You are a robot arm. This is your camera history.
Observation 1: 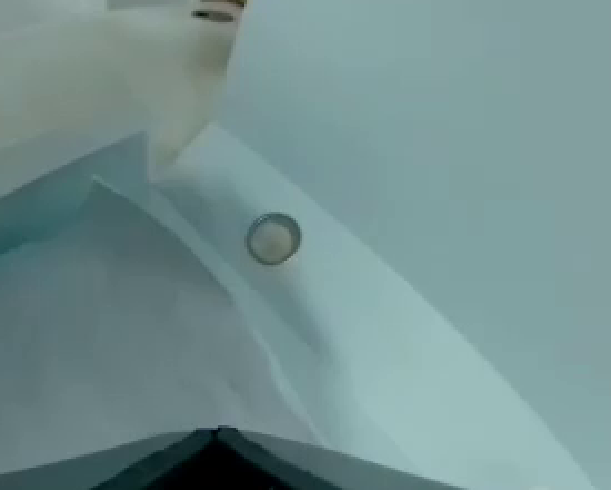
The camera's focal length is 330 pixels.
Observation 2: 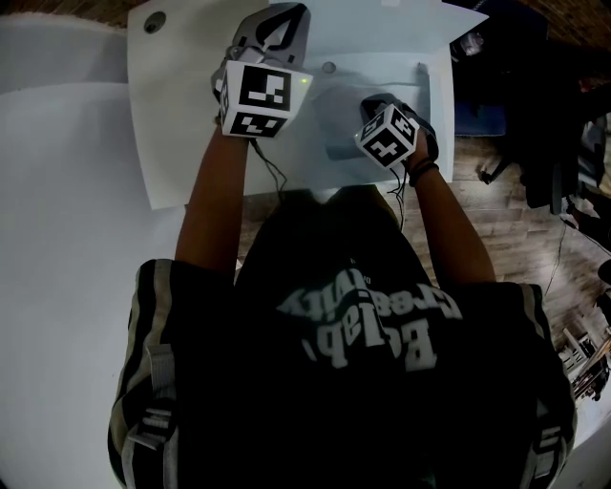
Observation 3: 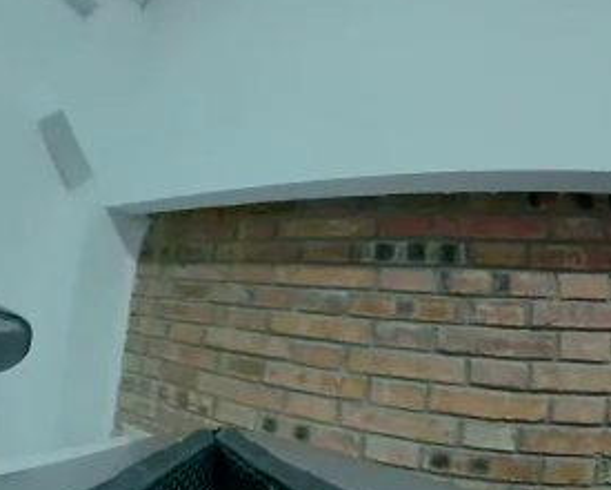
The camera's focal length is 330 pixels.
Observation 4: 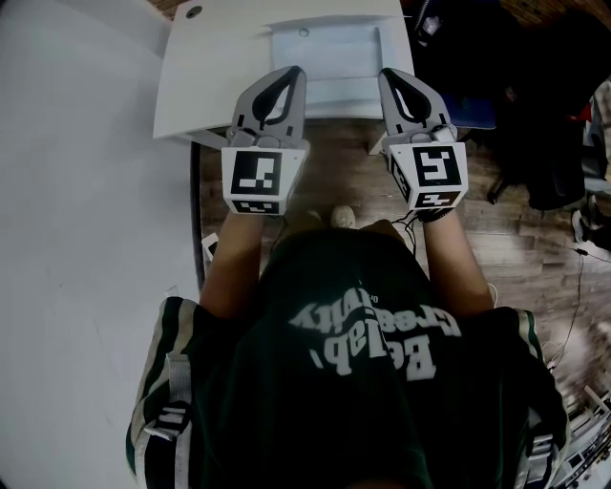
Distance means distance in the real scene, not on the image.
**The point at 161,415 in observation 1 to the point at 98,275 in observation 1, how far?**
0.089 metres.

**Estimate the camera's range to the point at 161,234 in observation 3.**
0.949 metres.

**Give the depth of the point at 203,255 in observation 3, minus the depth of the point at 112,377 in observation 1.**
0.741 metres.

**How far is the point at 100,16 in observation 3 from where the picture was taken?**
0.879 metres.

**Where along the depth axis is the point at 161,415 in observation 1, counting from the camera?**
0.141 metres.

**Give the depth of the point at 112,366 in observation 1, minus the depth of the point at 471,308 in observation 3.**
-0.519 metres.

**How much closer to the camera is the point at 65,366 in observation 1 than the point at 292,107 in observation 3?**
0.608 metres.

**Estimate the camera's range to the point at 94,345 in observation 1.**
0.146 metres.

